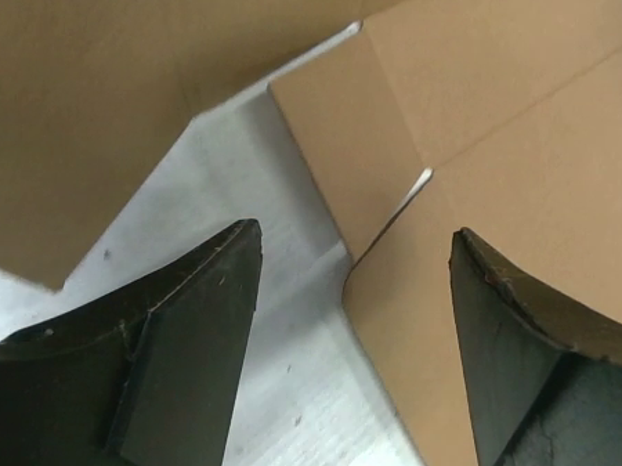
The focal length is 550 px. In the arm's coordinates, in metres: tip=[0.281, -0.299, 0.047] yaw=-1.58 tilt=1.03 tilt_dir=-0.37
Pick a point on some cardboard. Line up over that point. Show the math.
Cardboard: pixel (597, 75)
Where the gripper would land: (307, 231)
Offset right in the image ≈ 0.140 m
Offset up in the image ≈ 0.068 m
Image right, in the arm's axes = (cos(yaw), sin(yaw)) = (cos(-1.58), sin(-1.58)) = (-0.009, -1.000)
Image up, in the arm's axes = (-sin(yaw), cos(yaw)) = (1.000, -0.009)
Move = offset right × image right + offset up × image up = 0.140 × (-0.009, -1.000) + 0.068 × (1.000, -0.009) = (0.067, -0.141) m
New position = tip + move = (0.281, -0.299) + (0.067, -0.141) = (0.348, -0.440) m
Distance to move = √(0.067² + (-0.141)²) = 0.156 m
Lined up to begin with (within 0.02 m)? 0.156 ≥ 0.02, so no
